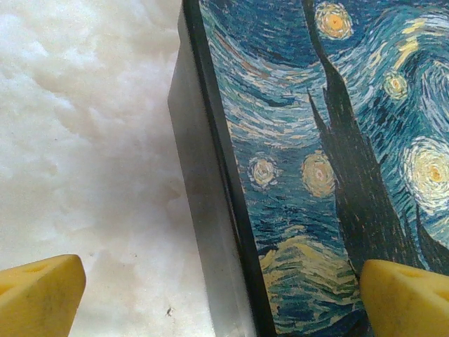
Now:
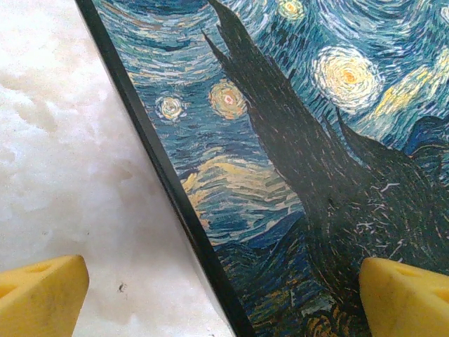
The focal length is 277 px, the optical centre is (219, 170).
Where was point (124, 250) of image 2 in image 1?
[172, 273]
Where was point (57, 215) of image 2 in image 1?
[104, 235]
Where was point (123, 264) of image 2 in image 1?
[171, 287]
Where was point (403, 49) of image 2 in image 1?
out of view
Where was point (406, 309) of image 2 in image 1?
on the gripper
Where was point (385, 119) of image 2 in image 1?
out of view
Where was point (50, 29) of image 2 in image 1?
[92, 22]
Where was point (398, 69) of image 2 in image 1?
out of view
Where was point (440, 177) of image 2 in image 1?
out of view
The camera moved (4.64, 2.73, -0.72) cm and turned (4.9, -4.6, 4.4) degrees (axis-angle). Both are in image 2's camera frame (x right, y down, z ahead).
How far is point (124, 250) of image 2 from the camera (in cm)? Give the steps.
In image 1: (172, 273)
Lens distortion: small
With the camera's turn undone = (172, 273) rotated by (-4.9, 4.6, -4.4) degrees = (202, 302)
Disparity in x = 202 - 124 = 78 px
Pixels from centre = 202 - 219 = -17 px
Depth = (focal length * move right - pixels from centre * move ahead) / disparity = (277 * 4.64 - (-17) * (-0.72)) / 78 = (1285.28 - 12.24) / 78 = 1273.04 / 78 = 16.3 cm
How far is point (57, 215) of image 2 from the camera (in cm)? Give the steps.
In image 1: (104, 235)
Lens distortion: small
With the camera's turn undone = (104, 235) rotated by (-4.9, 4.6, -4.4) degrees = (133, 266)
Disparity in x = 133 - 57 = 76 px
Pixels from centre = 133 - 219 = -86 px
Depth = (focal length * move right - pixels from centre * move ahead) / disparity = (277 * 4.64 - (-86) * (-0.72)) / 76 = (1285.28 - 61.92) / 76 = 1223.36 / 76 = 16.1 cm
